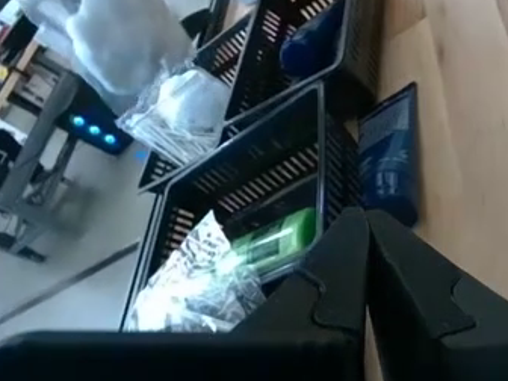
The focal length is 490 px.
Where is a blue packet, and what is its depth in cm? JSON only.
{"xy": [386, 154], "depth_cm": 26.6}
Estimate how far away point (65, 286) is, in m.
3.071
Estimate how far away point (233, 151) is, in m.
0.330
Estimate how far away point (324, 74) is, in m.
0.284
